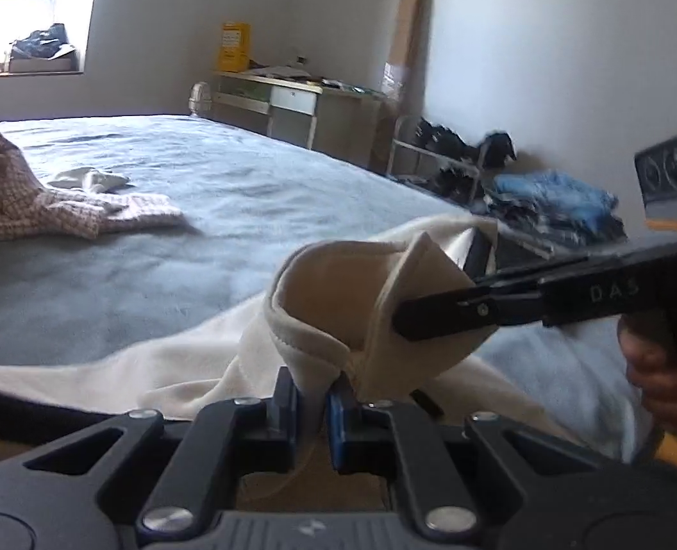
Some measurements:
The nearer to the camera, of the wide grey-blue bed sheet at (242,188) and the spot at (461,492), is the spot at (461,492).
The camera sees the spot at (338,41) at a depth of 232 cm.
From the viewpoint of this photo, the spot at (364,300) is 19 cm away.
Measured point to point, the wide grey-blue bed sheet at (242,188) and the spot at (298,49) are 196 cm apart.
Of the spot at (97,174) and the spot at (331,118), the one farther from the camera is the spot at (331,118).
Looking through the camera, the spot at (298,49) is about 249 cm away.
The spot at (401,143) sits 205 cm from the camera.
